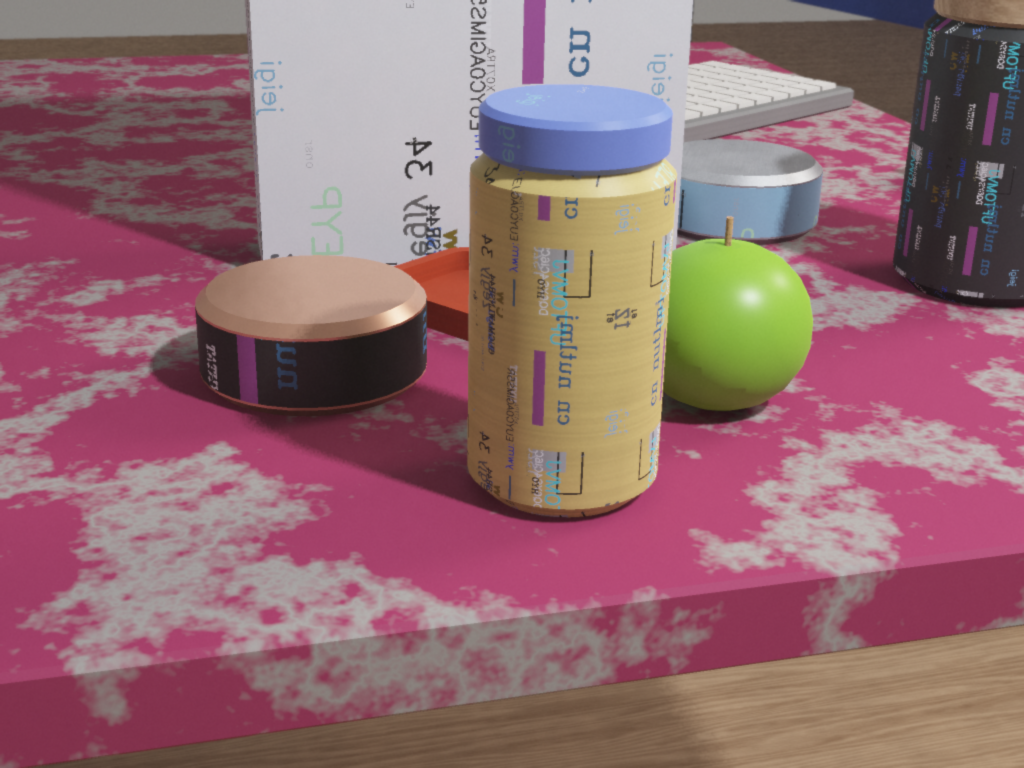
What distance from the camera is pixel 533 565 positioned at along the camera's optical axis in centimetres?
40.6

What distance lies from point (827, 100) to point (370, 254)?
18.13 inches

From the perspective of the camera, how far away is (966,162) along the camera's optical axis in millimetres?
594

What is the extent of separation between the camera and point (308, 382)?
1.601 feet

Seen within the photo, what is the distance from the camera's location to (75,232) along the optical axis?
692 millimetres

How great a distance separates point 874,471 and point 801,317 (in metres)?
0.059

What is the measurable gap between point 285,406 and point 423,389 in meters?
0.056

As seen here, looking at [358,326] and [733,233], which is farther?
[733,233]

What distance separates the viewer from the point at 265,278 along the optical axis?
0.527 meters

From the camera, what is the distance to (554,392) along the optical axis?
1.345 ft

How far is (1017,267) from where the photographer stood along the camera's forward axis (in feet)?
1.983

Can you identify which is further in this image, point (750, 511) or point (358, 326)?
point (358, 326)

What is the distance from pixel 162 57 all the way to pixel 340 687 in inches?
33.86

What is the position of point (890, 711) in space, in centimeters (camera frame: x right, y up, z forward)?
(36.6, -31.7, 135.5)

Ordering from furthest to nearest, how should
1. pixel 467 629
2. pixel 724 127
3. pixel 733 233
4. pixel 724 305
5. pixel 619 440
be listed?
pixel 724 127 → pixel 733 233 → pixel 724 305 → pixel 619 440 → pixel 467 629

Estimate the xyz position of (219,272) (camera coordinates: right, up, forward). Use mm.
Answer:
(-134, 51, 641)

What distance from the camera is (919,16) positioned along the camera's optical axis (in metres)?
5.286

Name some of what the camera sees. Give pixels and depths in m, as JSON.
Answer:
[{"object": "can", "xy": [748, 191], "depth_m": 0.680}]
